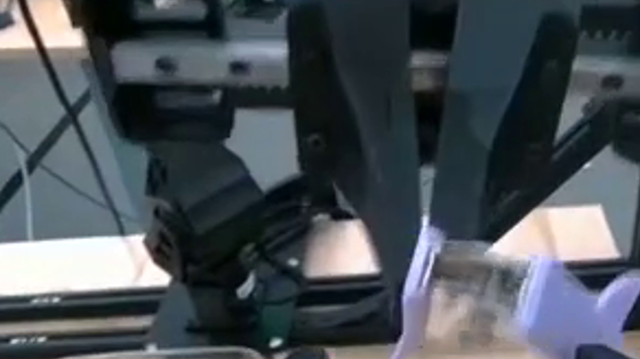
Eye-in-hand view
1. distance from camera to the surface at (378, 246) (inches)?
5.9
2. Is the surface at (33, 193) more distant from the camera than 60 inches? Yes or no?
Yes.
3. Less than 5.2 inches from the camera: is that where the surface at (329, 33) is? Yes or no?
No.
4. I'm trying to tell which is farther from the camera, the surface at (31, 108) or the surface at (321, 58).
surface at (31, 108)
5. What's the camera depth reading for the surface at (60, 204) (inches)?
104.4
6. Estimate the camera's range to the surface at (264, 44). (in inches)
7.8
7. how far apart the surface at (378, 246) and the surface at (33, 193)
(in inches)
110.4
